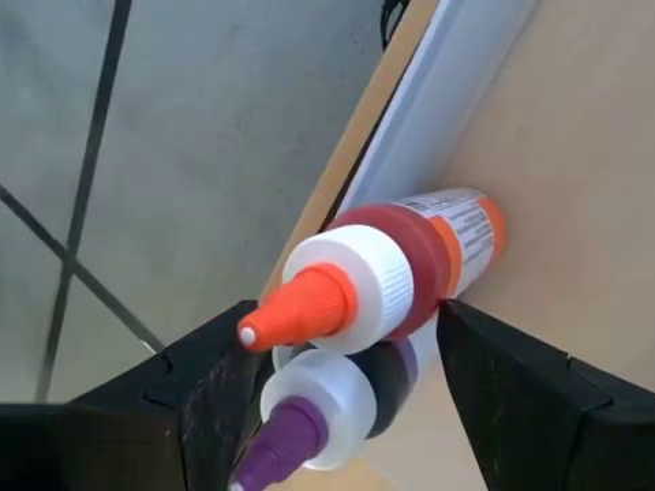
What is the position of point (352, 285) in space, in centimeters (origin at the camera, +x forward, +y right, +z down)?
(9.5, 0.5, 0.9)

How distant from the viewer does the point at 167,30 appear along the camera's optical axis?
117.0 centimetres

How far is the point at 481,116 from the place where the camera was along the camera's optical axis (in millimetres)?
162

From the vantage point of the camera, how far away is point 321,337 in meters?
0.100

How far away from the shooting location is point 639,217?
0.479 feet

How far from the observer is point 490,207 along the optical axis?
6.17 inches

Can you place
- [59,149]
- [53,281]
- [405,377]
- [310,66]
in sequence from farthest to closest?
[53,281], [59,149], [310,66], [405,377]

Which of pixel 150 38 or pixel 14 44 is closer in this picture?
pixel 150 38

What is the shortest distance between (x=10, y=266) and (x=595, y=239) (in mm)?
2475

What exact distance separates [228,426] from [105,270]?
1.637 m

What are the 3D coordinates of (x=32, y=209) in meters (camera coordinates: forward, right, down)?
(1.860, -1.289, -0.158)

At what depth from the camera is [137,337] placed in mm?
1519

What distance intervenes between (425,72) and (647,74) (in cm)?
6.6

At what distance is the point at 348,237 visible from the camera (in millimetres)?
99

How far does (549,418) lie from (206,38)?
4.038 feet

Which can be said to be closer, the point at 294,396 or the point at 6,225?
the point at 294,396

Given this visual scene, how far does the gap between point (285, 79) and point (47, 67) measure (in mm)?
1171

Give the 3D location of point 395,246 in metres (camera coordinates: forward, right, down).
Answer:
(0.102, 0.015, 0.000)

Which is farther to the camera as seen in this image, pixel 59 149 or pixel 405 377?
pixel 59 149

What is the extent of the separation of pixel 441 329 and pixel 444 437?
0.106 m

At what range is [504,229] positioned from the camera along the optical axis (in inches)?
6.42

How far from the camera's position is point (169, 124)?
123.1 cm

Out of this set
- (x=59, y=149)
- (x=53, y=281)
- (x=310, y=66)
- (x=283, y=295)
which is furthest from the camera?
(x=53, y=281)
